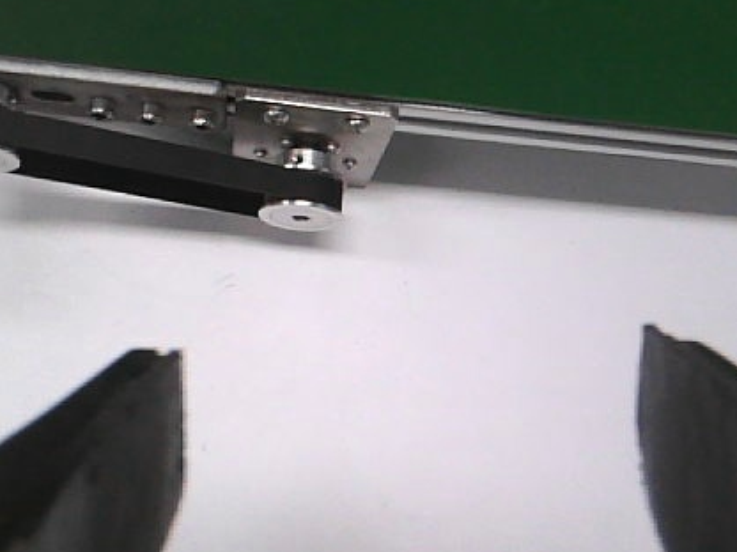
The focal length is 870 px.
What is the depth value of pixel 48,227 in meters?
0.305m
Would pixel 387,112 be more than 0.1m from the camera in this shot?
Yep
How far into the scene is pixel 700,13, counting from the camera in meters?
0.277m
